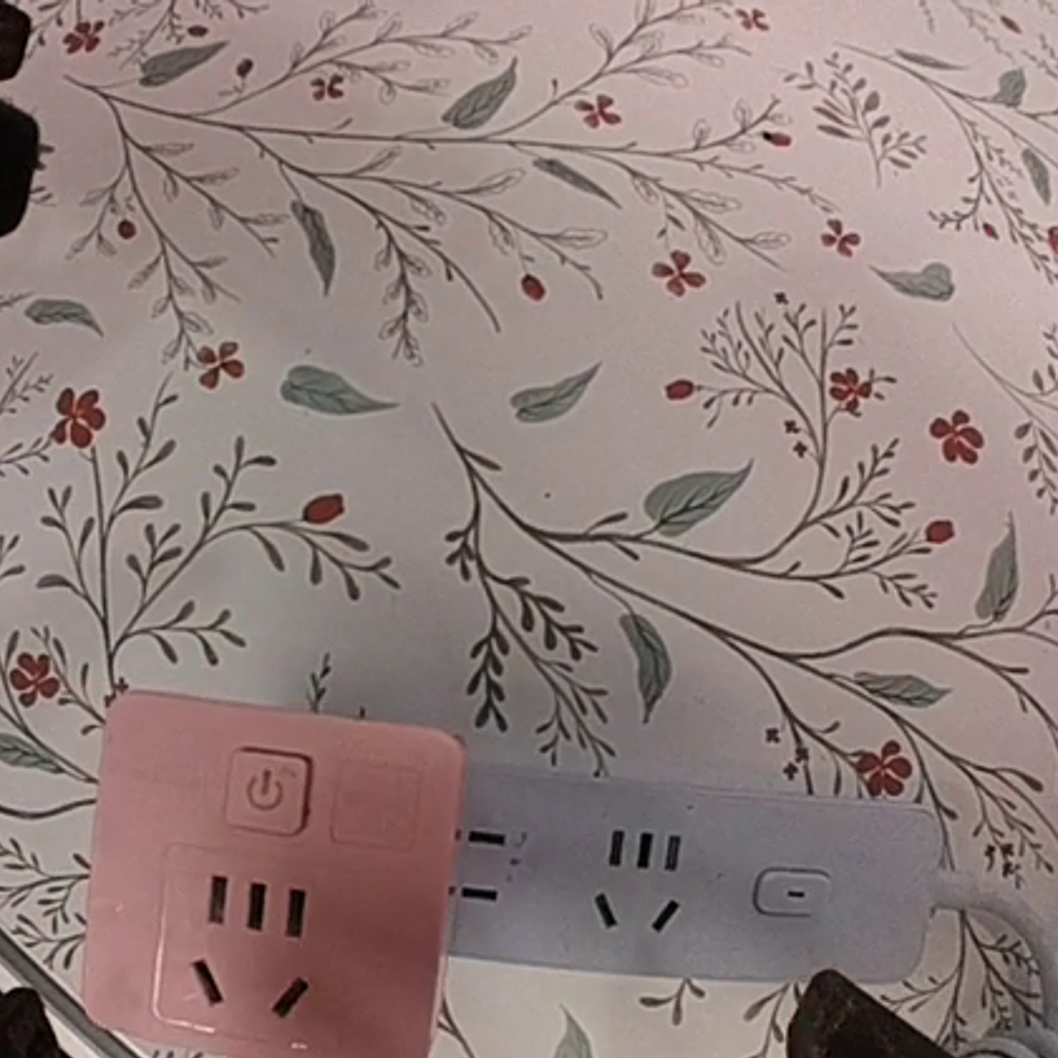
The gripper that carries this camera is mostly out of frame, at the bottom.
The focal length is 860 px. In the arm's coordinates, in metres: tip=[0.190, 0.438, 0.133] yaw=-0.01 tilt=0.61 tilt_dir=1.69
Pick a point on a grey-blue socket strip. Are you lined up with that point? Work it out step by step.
Grey-blue socket strip: at (683, 882)
Where the gripper would land, going straight down: (438, 979)
Gap right in the picture ≈ 0.050 m
Gap up in the picture ≈ 0.003 m
Picture right, in the arm's axes = (cos(yaw), sin(yaw)) = (cos(-0.01), sin(-0.01)) = (1.000, -0.010)
Picture up, in the arm's axes = (-sin(yaw), cos(yaw)) = (0.010, 1.000)
Move = gap right × picture right + gap up × picture up = 0.050 × (1.000, -0.010) + 0.003 × (0.010, 1.000) = (0.050, 0.003) m
Target = tip + move = (0.190, 0.438) + (0.050, 0.003) = (0.240, 0.441) m
Length of the move = √(0.050² + 0.003²) = 0.050 m
Lined up (within 0.02 m)? 0.050 ≥ 0.02, so no
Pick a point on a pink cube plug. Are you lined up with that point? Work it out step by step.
Pink cube plug: at (270, 882)
Where the gripper would land, going straight down: (438, 979)
Gap right in the picture ≈ -0.025 m
Gap up in the picture ≈ 0.015 m
Picture right, in the arm's axes = (cos(yaw), sin(yaw)) = (cos(-0.01), sin(-0.01)) = (1.000, -0.010)
Picture up, in the arm's axes = (-sin(yaw), cos(yaw)) = (0.010, 1.000)
Move = gap right × picture right + gap up × picture up = -0.025 × (1.000, -0.010) + 0.015 × (0.010, 1.000) = (-0.025, 0.015) m
Target = tip + move = (0.190, 0.438) + (-0.025, 0.015) = (0.165, 0.453) m
Length of the move = √((-0.025)² + 0.015²) = 0.029 m
Lined up (within 0.02 m)? 0.029 ≥ 0.02, so no
